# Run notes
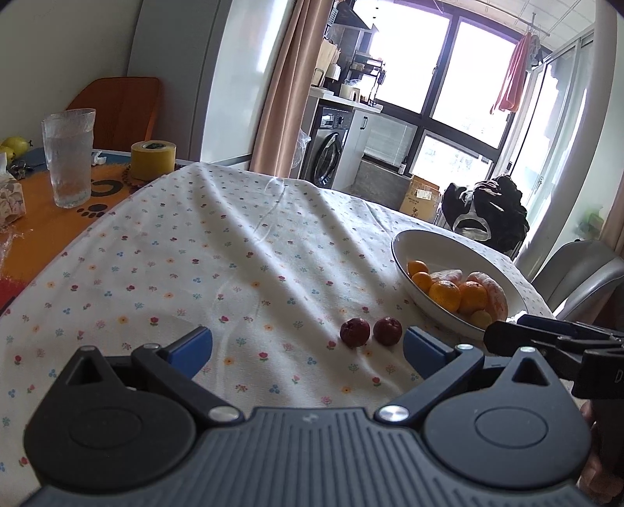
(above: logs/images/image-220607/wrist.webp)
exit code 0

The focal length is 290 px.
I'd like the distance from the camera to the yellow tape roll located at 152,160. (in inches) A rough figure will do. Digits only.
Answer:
15
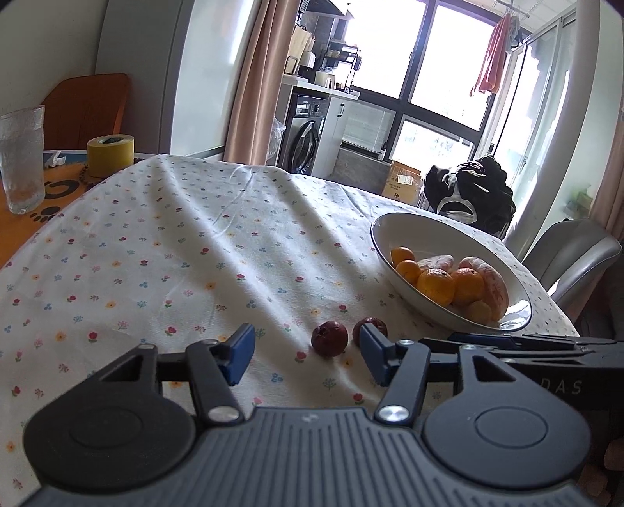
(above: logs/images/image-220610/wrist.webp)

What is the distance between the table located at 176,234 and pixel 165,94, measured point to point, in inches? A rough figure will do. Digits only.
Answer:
30
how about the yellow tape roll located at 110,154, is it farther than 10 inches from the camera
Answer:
yep
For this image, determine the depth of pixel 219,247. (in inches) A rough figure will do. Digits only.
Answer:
10
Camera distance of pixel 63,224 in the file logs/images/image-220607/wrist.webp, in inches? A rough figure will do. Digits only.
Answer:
10
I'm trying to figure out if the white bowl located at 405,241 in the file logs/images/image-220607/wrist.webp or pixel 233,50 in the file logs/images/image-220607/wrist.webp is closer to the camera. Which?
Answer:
white bowl located at 405,241 in the file logs/images/image-220607/wrist.webp
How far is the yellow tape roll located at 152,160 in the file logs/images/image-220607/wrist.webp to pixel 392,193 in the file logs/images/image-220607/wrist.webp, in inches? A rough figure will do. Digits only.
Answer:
103
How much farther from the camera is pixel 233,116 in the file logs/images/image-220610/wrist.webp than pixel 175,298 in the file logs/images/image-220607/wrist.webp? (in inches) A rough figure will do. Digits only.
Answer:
32
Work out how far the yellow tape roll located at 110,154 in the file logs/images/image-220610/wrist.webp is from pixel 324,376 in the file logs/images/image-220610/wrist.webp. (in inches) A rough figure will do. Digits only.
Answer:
16
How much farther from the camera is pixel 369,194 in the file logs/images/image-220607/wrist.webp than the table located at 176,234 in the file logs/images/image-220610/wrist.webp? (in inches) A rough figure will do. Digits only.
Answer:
102
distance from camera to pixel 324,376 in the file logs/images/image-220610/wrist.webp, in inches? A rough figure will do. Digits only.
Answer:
7
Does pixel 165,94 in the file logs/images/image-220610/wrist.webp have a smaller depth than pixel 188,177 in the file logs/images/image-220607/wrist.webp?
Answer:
nope
